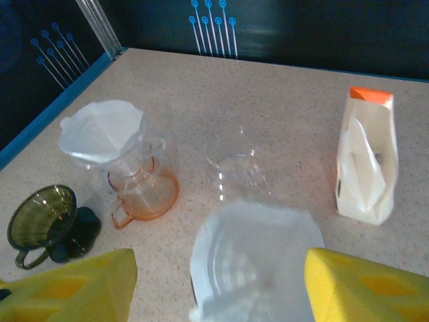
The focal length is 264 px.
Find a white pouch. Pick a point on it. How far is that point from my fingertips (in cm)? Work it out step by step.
Where the fingertips would meet: pixel (219, 261), depth ≈ 9.3 cm
White pouch: pixel (364, 161), depth ≈ 32.3 cm
Ahead = object depth - fingertip depth = 32.3 - 9.3 = 23.0 cm
Right of the fingertips ≈ 18.4 cm
Down from the fingertips ≈ -3.8 cm
Straight-line distance = √(ahead² + right² + down²) = √(23.0² + 18.4² + (-3.8)²) = 29.7 cm
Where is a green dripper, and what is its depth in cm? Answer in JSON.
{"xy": [40, 221], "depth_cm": 42.0}
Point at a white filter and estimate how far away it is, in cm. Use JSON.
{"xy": [100, 130], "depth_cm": 31.7}
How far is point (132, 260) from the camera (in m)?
0.091
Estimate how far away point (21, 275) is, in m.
0.425
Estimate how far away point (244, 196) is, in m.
0.431
